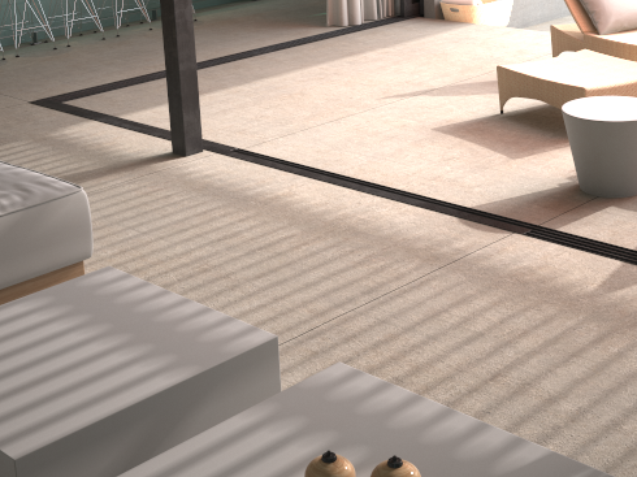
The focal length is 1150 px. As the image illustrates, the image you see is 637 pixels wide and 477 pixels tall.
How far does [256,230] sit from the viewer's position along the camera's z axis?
516 cm

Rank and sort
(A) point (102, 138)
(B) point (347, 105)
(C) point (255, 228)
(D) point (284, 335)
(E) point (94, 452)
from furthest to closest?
(B) point (347, 105) > (A) point (102, 138) > (C) point (255, 228) > (D) point (284, 335) > (E) point (94, 452)

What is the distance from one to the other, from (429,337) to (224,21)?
672cm

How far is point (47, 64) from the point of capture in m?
8.86

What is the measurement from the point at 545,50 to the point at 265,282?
4615 millimetres

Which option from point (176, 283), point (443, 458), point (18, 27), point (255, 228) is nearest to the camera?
point (443, 458)

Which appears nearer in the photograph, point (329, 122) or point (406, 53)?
point (329, 122)

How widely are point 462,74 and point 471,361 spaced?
4.30 m

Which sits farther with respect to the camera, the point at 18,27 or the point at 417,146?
the point at 18,27

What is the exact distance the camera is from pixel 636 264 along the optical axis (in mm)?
4573

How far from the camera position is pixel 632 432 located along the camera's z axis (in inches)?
136

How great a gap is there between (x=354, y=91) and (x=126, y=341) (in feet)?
14.0

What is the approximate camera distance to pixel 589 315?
4.18 meters

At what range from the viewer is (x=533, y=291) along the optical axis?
4395 mm

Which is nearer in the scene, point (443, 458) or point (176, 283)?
point (443, 458)

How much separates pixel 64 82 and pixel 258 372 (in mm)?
5169

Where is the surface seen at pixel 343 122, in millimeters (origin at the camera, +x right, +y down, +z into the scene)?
(152, -691, 6866)

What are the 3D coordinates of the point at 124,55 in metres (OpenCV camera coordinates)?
(-1.55, -1.45, 9.04)

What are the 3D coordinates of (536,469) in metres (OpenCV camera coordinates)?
(0.52, 0.54, 2.83)

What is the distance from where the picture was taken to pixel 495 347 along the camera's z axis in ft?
13.1

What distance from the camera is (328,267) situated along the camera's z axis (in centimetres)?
473

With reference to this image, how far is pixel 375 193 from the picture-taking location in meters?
5.55

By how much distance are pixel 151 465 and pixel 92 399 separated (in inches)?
16.1
